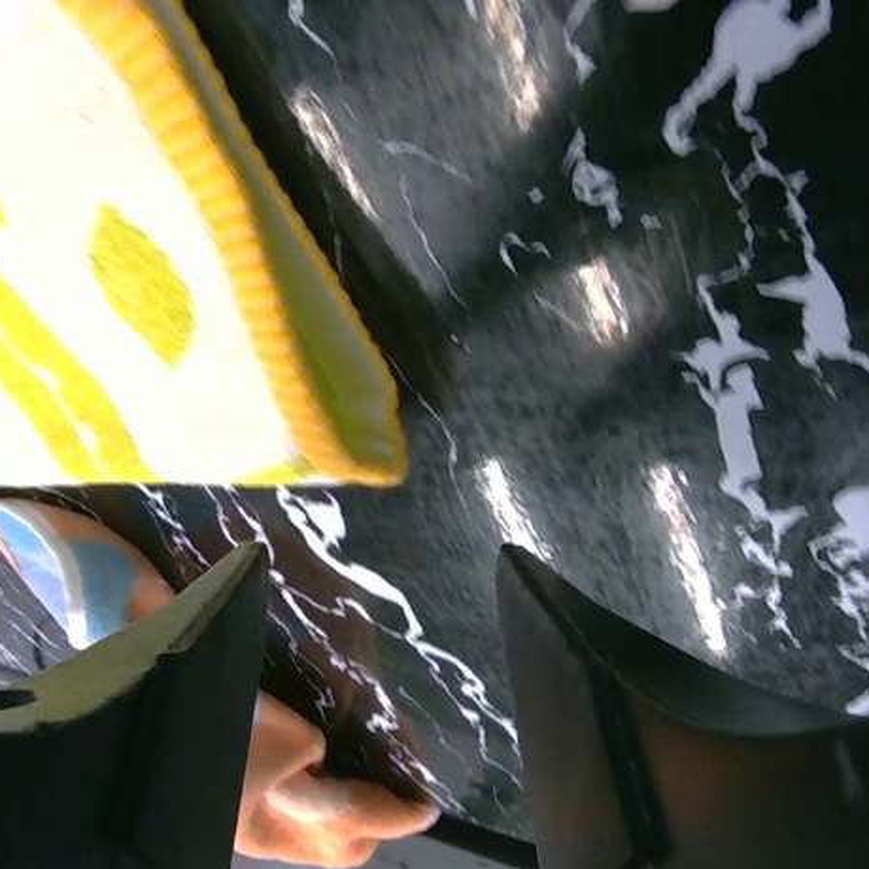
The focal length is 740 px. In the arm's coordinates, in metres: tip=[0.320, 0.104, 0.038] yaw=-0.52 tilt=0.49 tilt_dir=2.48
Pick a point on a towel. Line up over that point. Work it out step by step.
Towel: at (51, 274)
Going straight down, the gripper lands at: (444, 459)
Gap right in the image ≈ -0.102 m
Gap up in the image ≈ 0.023 m
Image right, in the arm's axes = (cos(yaw), sin(yaw)) = (cos(-0.52), sin(-0.52)) = (0.868, -0.497)
Image up, in the arm's axes = (-sin(yaw), cos(yaw)) = (0.497, 0.868)
Move = gap right × image right + gap up × image up = -0.102 × (0.868, -0.497) + 0.023 × (0.497, 0.868) = (-0.077, 0.071) m
New position = tip + move = (0.320, 0.104) + (-0.077, 0.071) = (0.243, 0.175) m
Length of the move = √((-0.077)² + 0.071²) = 0.105 m
Lined up already (within 0.02 m)? 0.105 ≥ 0.02, so no
